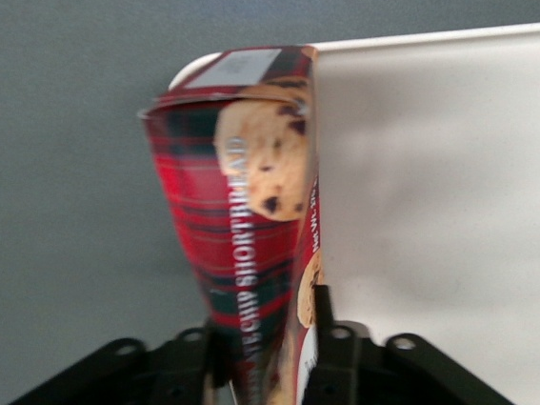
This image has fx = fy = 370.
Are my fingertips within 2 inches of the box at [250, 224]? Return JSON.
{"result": false}

